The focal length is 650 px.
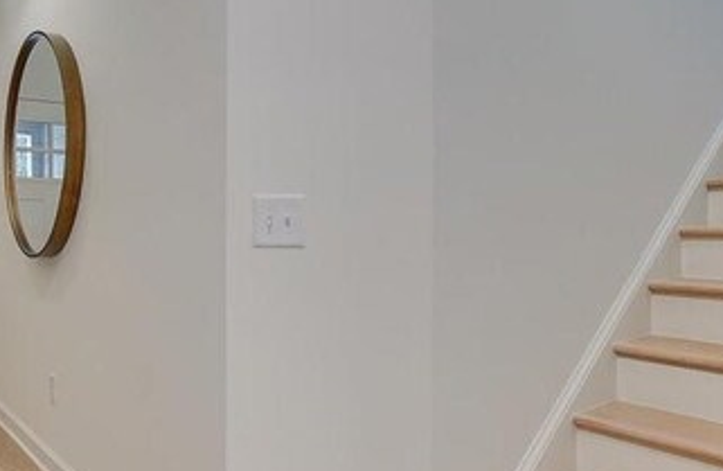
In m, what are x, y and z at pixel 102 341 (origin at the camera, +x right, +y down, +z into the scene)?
(-0.94, 0.38, 2.22)

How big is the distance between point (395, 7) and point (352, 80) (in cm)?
20

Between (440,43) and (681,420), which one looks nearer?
(440,43)

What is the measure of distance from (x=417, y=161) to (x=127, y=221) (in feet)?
3.33

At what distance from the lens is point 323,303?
1.59 m

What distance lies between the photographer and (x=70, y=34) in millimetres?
2436

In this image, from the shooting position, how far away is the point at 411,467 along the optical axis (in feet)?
5.26

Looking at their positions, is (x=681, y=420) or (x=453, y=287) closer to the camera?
(x=453, y=287)

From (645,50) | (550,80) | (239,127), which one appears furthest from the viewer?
(645,50)

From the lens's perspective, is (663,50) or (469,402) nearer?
(469,402)

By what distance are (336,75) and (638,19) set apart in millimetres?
1279

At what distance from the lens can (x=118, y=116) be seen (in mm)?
2081

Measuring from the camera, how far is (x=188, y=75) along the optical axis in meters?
1.72

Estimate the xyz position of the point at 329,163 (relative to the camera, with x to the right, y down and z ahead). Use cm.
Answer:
(-9, -18, 158)

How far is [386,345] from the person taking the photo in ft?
5.22

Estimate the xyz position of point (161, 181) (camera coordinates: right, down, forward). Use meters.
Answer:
(-0.60, -0.16, 1.85)

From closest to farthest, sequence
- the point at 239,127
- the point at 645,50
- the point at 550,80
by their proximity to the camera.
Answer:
the point at 239,127 < the point at 550,80 < the point at 645,50

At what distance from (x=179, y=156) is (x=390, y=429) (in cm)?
92

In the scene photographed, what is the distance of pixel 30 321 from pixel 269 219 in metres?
1.95

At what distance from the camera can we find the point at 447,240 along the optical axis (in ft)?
5.34

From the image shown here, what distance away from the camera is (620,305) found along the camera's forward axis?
223 cm

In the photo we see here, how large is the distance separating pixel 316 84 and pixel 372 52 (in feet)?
0.51

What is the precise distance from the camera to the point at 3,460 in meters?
2.78
